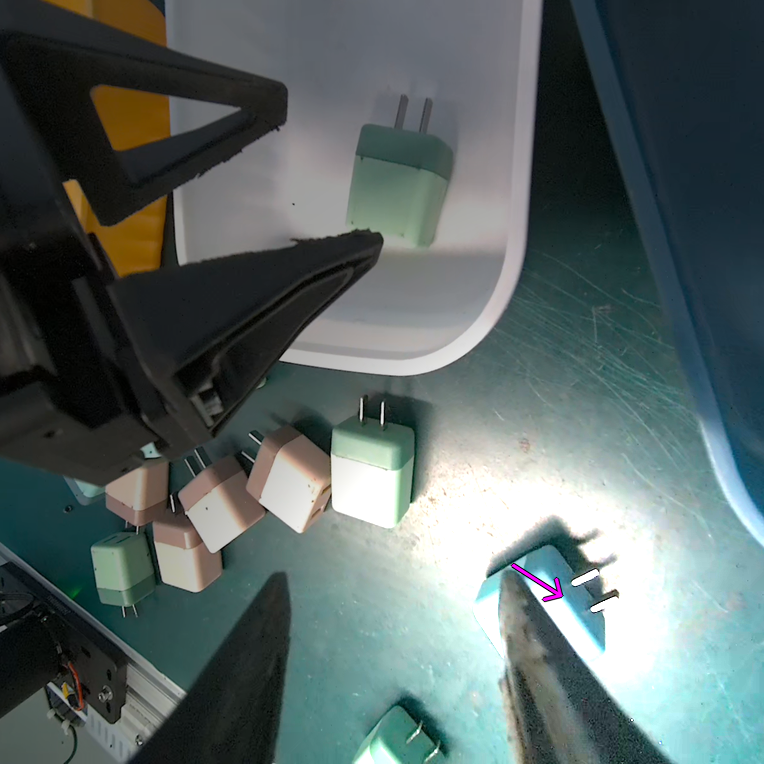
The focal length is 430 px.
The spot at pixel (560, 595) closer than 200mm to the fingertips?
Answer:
Yes.
